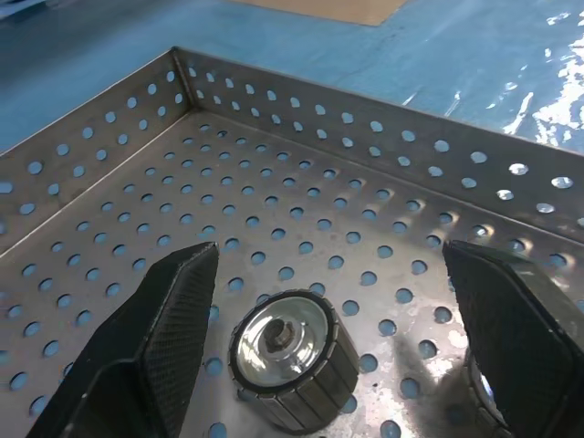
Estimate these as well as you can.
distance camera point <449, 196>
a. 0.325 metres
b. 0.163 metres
b
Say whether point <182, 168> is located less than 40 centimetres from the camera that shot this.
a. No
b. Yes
b
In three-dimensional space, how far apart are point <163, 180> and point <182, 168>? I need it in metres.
0.012 metres
